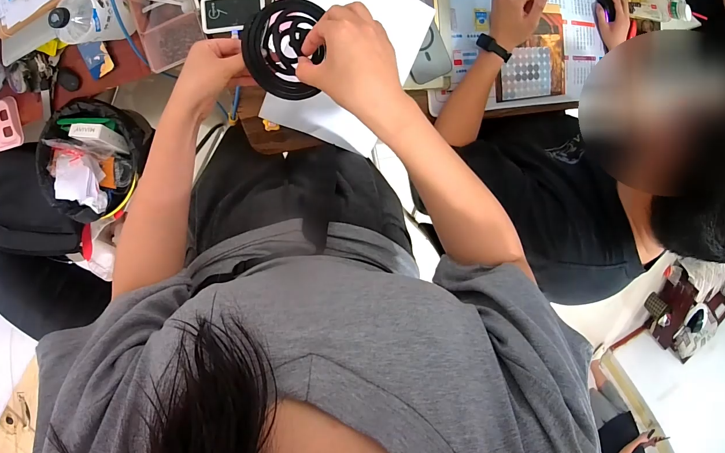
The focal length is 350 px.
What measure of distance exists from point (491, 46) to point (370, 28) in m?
0.36

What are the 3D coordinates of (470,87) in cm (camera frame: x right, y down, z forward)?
(19.7, -23.4, 56.2)

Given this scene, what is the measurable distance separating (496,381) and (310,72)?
298mm

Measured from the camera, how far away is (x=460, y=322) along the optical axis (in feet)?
0.80

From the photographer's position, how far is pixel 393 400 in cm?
20.0

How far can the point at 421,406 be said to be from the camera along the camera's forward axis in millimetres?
197

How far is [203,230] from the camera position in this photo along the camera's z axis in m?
0.43

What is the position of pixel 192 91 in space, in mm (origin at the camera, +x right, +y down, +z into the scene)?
(-168, -137, 309)

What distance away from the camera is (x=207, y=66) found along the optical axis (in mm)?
312

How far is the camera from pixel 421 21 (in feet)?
1.69

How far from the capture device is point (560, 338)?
0.26 meters

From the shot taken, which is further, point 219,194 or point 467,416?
point 219,194

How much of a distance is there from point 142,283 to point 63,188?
0.48 meters

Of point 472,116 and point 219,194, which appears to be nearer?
point 219,194

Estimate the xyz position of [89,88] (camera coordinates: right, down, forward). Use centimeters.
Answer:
(-52.5, -27.2, 50.2)

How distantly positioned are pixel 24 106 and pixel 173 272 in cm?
60.9

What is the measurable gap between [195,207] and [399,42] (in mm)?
417

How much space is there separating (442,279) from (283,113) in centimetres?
38.6

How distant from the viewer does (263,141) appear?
23.09 inches

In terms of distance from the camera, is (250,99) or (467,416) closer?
(467,416)

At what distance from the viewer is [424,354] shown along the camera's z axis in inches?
8.46
